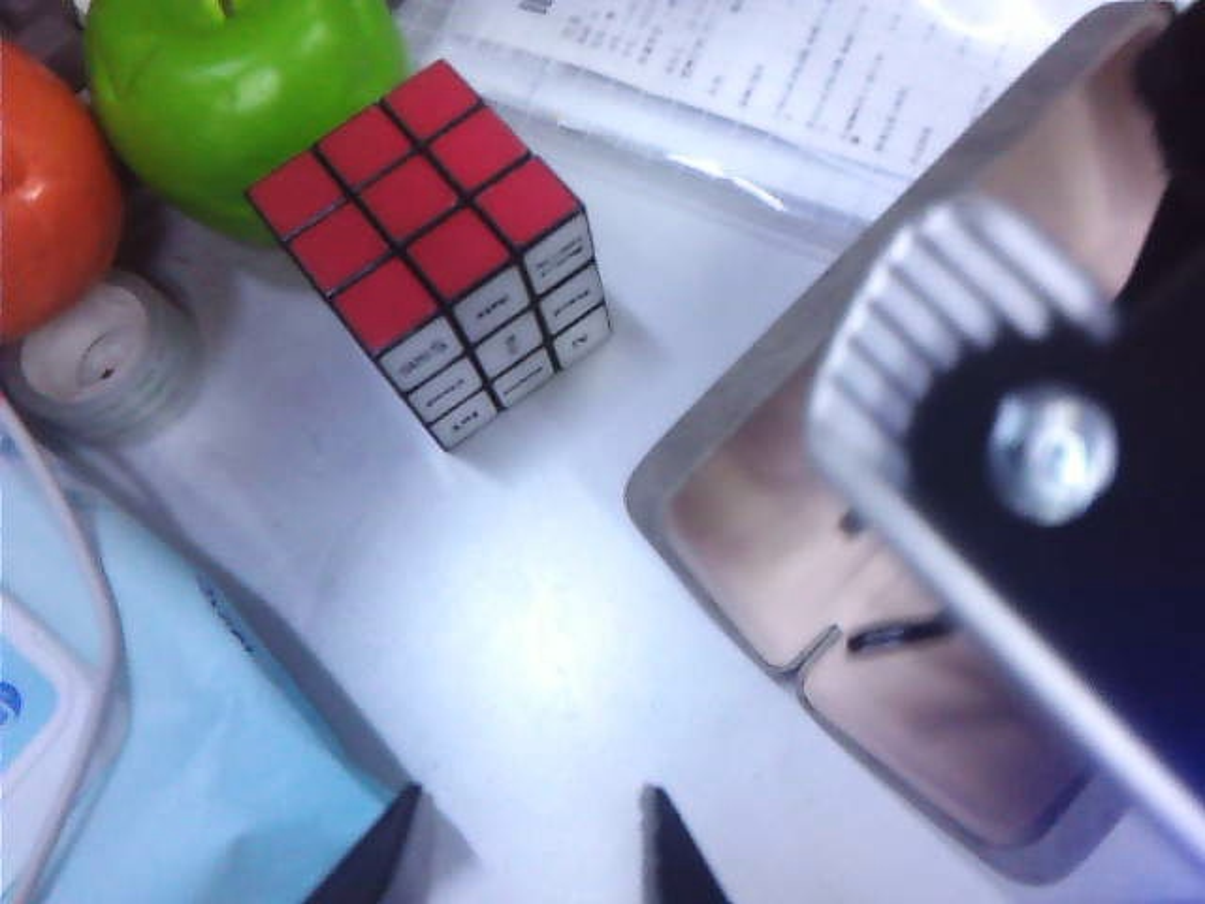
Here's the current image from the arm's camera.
(1) Edge to edge, how wide is the puzzle cube? I need it in centimeters. A rough figure will do. Return JSON.
Solution: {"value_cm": 6}
(2) Checking: how far is the puzzle cube from my camera right now? I need it in centimeters. A rough figure will do. Return JSON.
Solution: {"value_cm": 19}
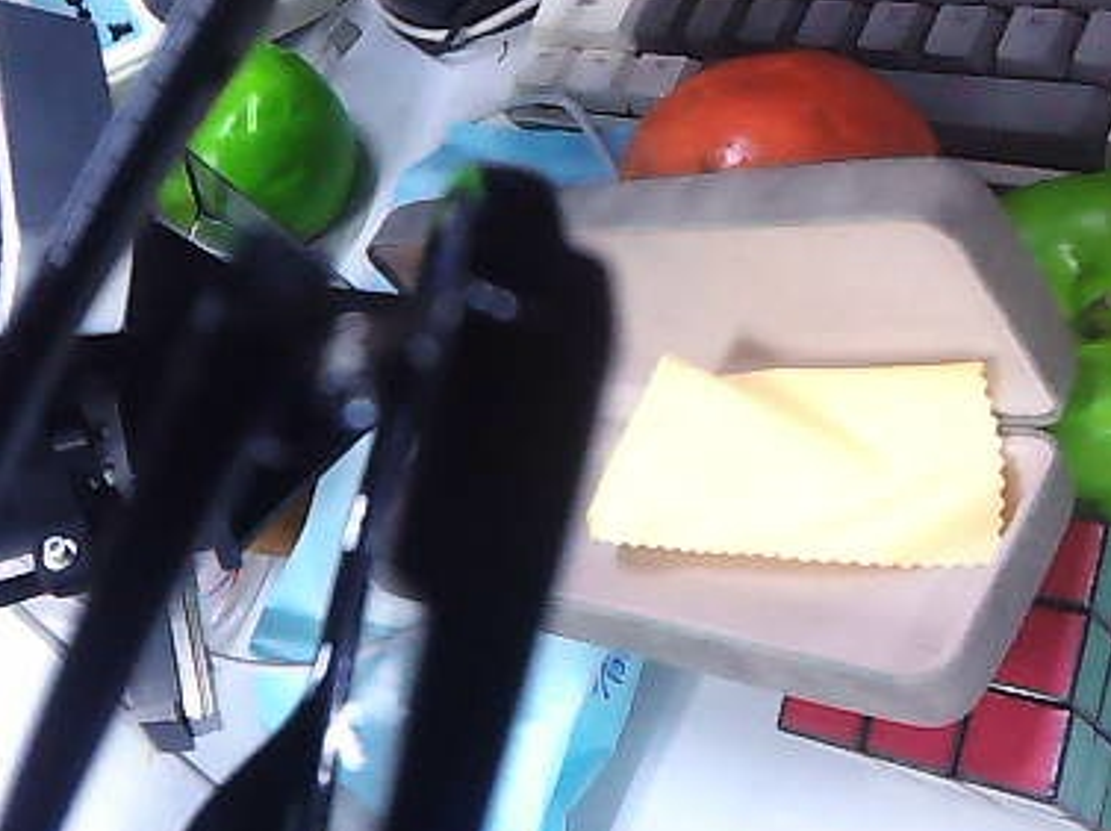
(3) Edge to edge, how wide is the yellow cloth? I need it in centimeters. A rough figure will do. Return JSON.
Solution: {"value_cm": 4}
(4) Checking: how far is the yellow cloth from my camera right now? I need it in centimeters. A rough figure will do. Return JSON.
Solution: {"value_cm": 29}
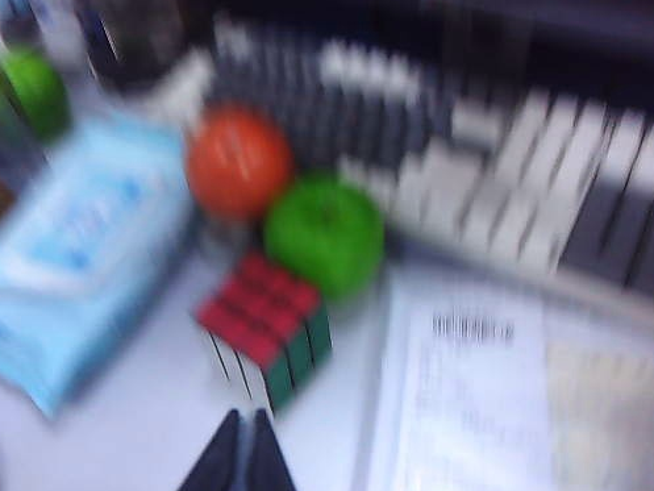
(5) Checking: how far is the keyboard at 579,196 from my camera right now? I need it in centimeters. A rough figure will do. Return JSON.
Solution: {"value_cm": 39}
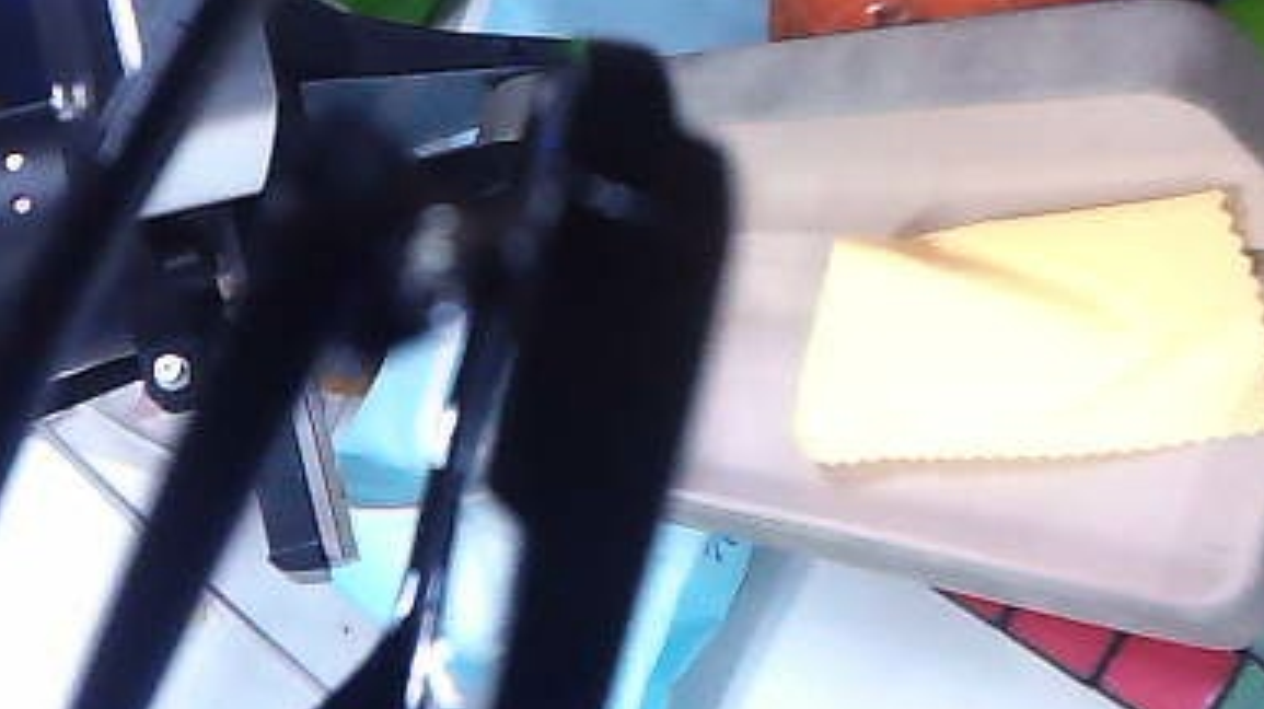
(6) Checking: how far is the yellow cloth from my camera right now? I need it in centimeters. A rough figure will do. Return JSON.
Solution: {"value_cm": 26}
